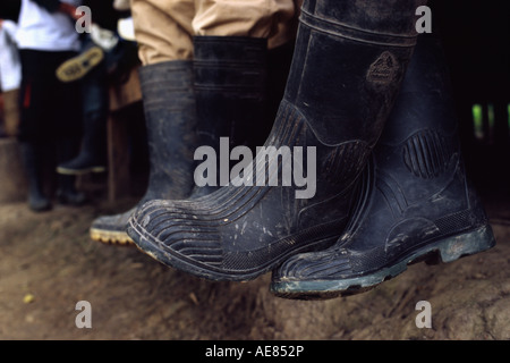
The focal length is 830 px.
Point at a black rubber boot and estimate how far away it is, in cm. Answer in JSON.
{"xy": [400, 196], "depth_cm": 106.0}
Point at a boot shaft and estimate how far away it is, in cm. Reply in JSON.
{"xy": [169, 127], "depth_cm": 129.8}
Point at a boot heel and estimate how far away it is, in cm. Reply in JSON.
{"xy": [467, 244], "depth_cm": 106.4}
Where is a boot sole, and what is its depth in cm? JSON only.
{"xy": [390, 272], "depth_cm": 103.2}
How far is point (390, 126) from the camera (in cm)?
107.8
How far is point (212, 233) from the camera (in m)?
1.023
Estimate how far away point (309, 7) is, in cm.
98.0
